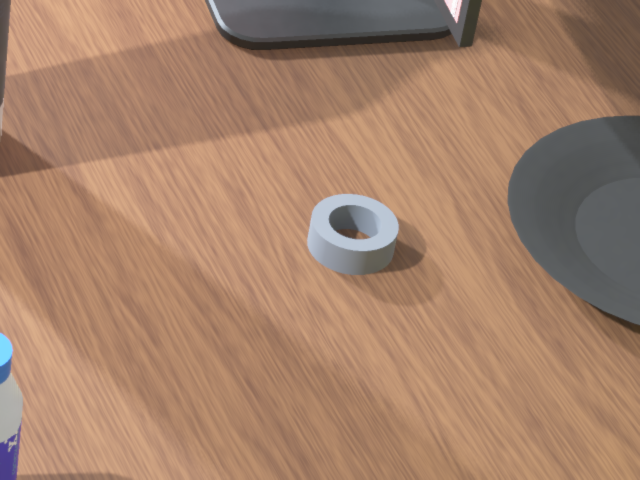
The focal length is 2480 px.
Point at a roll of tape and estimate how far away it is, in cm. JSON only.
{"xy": [348, 249], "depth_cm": 146.1}
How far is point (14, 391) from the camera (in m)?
1.232
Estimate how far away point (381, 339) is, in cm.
143.3
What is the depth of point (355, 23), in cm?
165.4
